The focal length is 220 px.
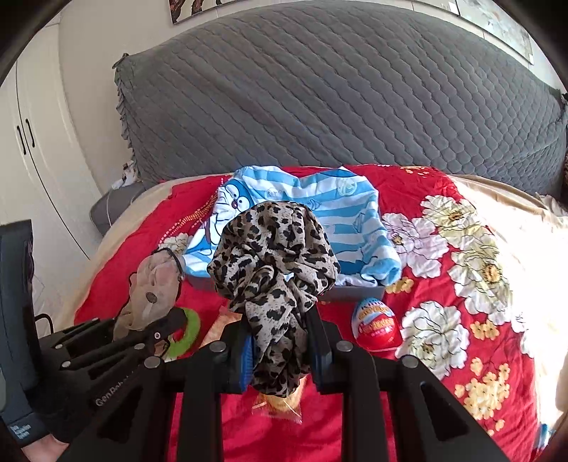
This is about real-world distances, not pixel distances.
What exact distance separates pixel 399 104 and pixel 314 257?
63.4 centimetres

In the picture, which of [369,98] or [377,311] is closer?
[377,311]

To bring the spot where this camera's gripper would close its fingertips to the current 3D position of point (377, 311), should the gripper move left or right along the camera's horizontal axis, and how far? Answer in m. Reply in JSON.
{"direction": "right", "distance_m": 0.103}

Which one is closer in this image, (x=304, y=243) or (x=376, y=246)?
(x=304, y=243)

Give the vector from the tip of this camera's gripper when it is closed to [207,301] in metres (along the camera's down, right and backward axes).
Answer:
(0.046, -0.119, -0.191)

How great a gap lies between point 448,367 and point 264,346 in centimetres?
23.7

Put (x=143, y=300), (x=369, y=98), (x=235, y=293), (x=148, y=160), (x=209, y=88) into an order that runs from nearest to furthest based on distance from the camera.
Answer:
(x=235, y=293) < (x=143, y=300) < (x=369, y=98) < (x=209, y=88) < (x=148, y=160)

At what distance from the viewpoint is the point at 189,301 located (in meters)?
0.322

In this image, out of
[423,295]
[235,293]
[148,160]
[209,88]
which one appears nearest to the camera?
[235,293]

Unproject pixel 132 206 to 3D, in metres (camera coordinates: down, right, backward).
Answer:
(-0.142, -0.510, -0.608)

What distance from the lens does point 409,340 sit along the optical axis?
8.23 inches

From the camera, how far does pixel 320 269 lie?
109 mm

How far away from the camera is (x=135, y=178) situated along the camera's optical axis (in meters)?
0.883

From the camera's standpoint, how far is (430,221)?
33.3 centimetres

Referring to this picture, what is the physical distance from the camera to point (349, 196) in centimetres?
37.6

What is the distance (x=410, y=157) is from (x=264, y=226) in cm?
64.6

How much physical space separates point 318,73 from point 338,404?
70.9cm

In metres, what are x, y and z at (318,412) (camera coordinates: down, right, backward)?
(0.172, 0.038, -0.179)

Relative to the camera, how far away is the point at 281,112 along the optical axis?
545 mm

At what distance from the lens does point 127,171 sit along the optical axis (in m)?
0.949

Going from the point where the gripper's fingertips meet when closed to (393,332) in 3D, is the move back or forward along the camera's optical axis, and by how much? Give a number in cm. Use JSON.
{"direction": "forward", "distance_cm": 7.7}

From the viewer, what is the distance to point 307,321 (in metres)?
0.092

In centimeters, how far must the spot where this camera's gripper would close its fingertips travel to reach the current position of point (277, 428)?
16.2

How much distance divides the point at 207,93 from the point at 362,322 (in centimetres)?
72.0

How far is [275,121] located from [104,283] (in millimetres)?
613

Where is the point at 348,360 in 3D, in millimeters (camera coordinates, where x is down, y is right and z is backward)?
(39, 23, -67)

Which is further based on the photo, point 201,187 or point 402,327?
point 201,187
